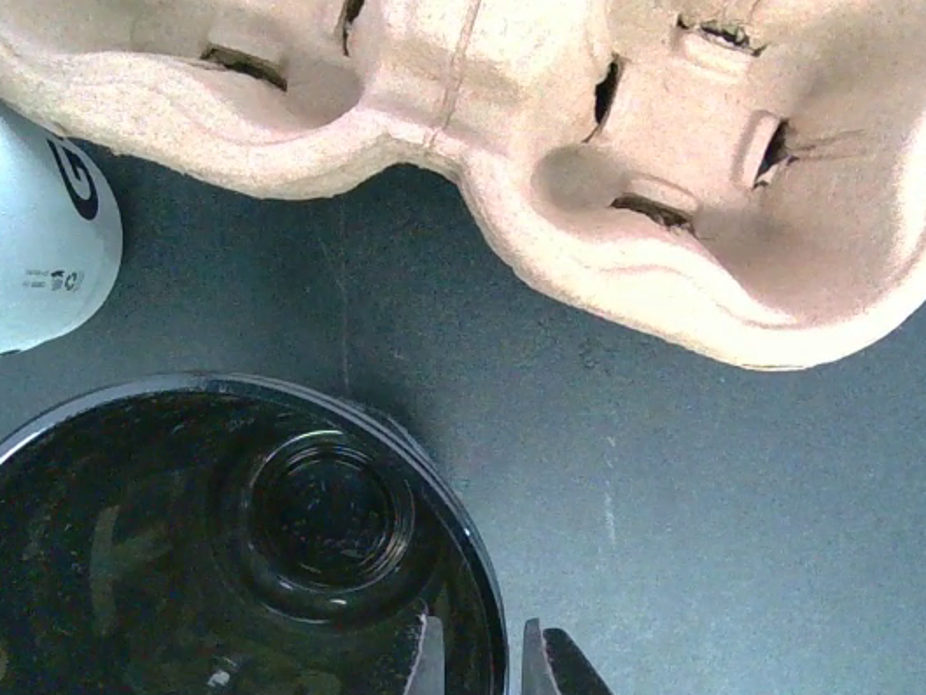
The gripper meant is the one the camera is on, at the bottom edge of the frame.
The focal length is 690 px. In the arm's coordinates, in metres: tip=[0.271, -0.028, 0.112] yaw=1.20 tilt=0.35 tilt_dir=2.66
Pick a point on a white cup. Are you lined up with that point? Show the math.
White cup: at (20, 244)
Spot straight below the gripper: (472, 503)
Error right in the picture ~ -0.092 m
Error up in the picture ~ 0.065 m
Picture right, in the arm's axes = (cos(yaw), sin(yaw)) = (cos(1.20), sin(1.20)) = (0.362, 0.932)
Picture up, in the arm's axes = (-sin(yaw), cos(yaw)) = (-0.932, 0.362)
Move = error right * picture right + error up * picture up = -0.092 * (0.362, 0.932) + 0.065 * (-0.932, 0.362) = (-0.094, -0.062) m
Goal = tip + move = (0.271, -0.028) + (-0.094, -0.062) = (0.177, -0.090) m
Length of the move = sqrt((-0.094)**2 + (-0.062)**2) = 0.113 m
Lined up (within 0.02 m)? 0.113 >= 0.02, so no
